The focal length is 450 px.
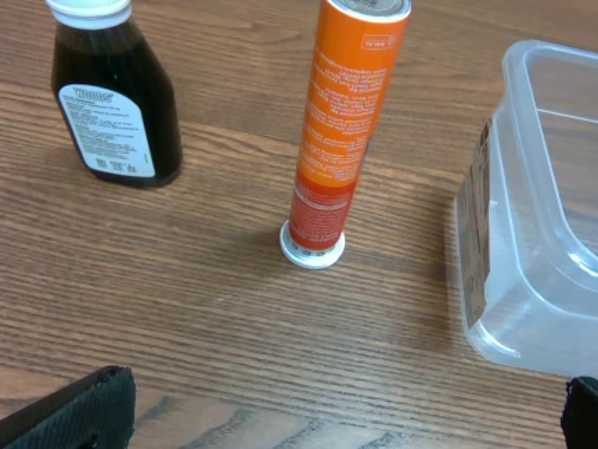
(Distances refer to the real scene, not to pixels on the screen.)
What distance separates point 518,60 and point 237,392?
0.188 meters

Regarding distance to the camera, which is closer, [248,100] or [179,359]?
[179,359]

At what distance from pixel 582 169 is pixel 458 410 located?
0.176 metres

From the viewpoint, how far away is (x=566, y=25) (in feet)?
1.407

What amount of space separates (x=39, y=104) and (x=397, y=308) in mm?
241

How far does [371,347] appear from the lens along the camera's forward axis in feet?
0.697

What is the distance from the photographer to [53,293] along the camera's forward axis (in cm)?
21.6

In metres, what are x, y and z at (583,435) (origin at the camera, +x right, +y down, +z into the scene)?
(0.056, 0.042, 0.082)

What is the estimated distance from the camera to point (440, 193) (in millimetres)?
276

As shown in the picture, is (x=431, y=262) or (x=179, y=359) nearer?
(x=179, y=359)

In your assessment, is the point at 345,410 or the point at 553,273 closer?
the point at 553,273

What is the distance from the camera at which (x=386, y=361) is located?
20.9 cm

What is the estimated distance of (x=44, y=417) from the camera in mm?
73

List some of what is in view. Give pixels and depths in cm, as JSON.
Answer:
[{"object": "container", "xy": [528, 302], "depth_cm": 16.2}, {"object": "orange tube", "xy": [346, 122], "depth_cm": 15.7}, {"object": "dark bottle", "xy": [111, 96], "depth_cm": 20.3}]

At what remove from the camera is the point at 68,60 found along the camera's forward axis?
0.637 ft

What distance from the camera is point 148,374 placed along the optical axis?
0.198m

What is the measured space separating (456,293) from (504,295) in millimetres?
61

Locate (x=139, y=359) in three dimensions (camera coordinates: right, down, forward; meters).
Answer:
(-0.068, 0.058, 0.201)
